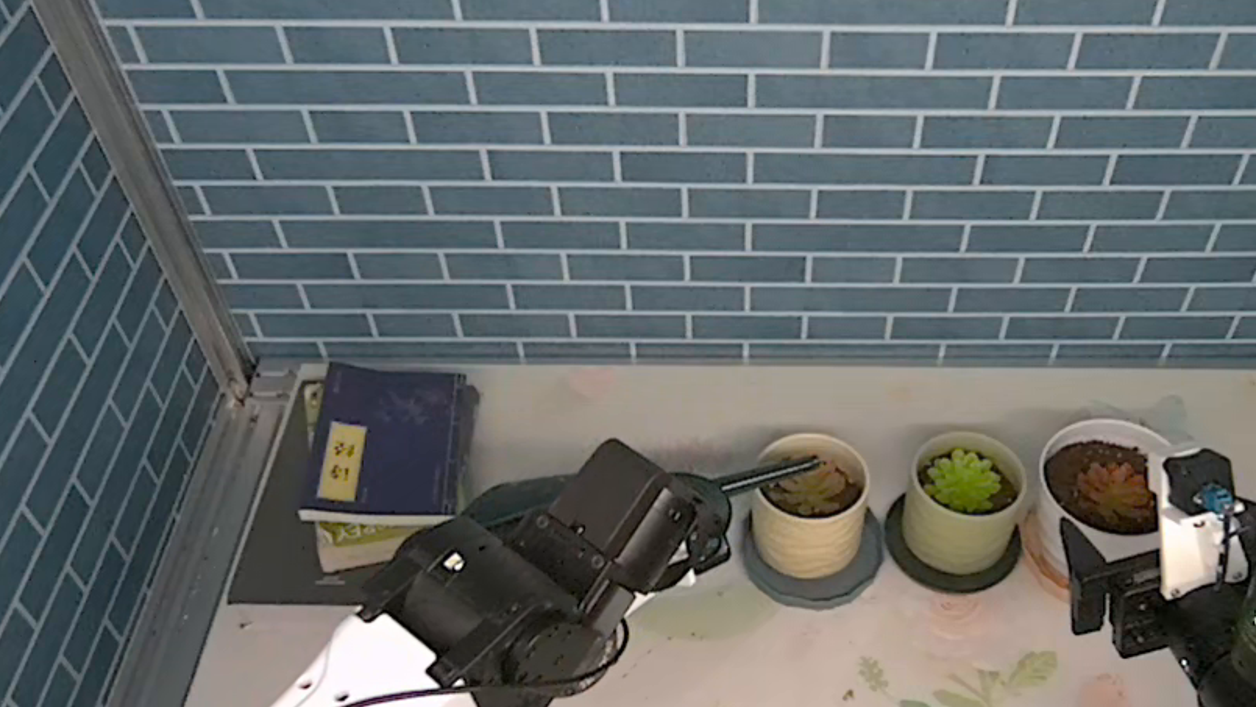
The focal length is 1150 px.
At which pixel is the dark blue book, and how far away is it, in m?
(365, 409), 1.087 m
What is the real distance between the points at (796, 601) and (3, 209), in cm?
71.3
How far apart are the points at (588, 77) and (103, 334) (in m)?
0.492
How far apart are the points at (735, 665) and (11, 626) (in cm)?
57.4
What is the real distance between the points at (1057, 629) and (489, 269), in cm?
66.0
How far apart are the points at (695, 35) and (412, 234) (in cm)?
35.5
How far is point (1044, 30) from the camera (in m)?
0.974
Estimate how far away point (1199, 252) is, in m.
1.165
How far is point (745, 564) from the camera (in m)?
1.060
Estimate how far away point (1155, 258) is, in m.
1.166
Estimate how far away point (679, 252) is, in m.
1.162
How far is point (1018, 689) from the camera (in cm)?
99.4
